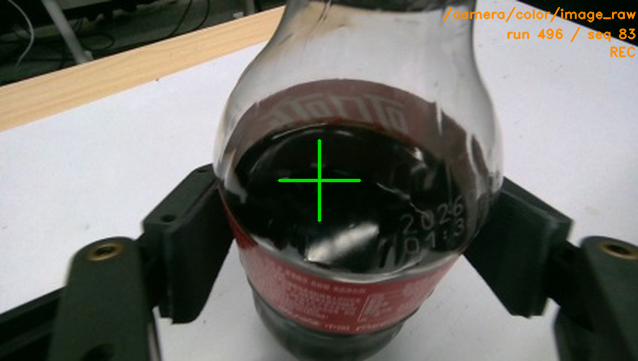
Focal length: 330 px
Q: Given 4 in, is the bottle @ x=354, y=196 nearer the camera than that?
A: Yes.
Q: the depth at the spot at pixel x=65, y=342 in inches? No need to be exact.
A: 2 in.
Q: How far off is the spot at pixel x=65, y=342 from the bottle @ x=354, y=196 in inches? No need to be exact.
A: 2 in.
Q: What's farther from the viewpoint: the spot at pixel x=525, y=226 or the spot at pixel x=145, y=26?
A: The spot at pixel x=145, y=26.
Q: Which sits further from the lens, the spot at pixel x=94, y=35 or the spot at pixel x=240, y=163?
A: The spot at pixel x=94, y=35.
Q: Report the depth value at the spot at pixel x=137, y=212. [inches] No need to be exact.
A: 7 in.
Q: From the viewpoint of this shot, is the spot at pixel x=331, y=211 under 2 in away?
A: No.
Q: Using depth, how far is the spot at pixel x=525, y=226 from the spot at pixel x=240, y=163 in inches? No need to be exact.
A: 3 in.
